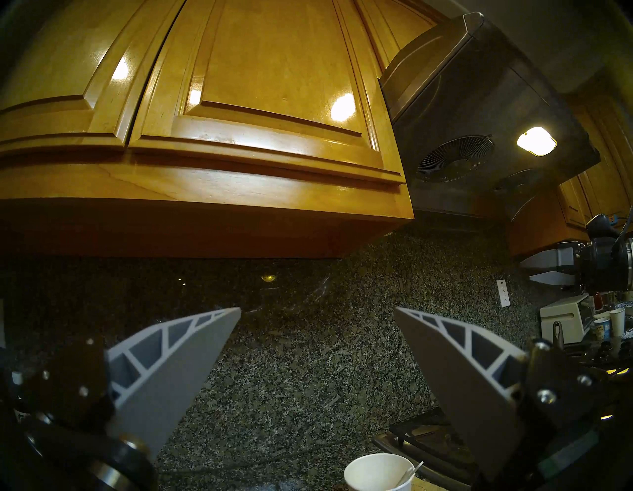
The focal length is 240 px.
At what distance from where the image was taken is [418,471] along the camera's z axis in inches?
13.94

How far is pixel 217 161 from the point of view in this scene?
302mm

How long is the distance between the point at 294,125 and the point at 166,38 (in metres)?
0.265

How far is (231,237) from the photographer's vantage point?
0.411 m

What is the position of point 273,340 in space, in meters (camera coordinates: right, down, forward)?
(-0.095, 0.212, 0.532)

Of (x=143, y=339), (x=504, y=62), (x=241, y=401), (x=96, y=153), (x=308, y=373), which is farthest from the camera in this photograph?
(x=308, y=373)

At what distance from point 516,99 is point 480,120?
0.090 metres

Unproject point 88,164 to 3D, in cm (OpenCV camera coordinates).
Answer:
(-27.3, -9.9, 23.8)

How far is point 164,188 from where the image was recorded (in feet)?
0.882

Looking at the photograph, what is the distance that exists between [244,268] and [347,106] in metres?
0.399

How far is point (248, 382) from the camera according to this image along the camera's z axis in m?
0.487

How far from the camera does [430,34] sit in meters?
0.357

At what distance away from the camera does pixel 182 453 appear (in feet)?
1.294

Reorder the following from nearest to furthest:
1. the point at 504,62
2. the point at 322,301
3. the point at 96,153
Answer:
the point at 96,153, the point at 504,62, the point at 322,301

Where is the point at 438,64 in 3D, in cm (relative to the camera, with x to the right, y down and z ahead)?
(20.7, -30.7, 35.1)

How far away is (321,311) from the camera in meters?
0.595

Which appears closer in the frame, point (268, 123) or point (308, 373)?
point (268, 123)

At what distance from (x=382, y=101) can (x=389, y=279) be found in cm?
47.0

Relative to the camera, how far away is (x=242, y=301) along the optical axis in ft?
1.742

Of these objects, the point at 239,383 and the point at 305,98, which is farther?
the point at 239,383

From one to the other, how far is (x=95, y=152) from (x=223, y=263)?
33.8 centimetres

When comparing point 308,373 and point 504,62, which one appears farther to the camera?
point 308,373

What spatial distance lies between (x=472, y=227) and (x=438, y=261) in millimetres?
286
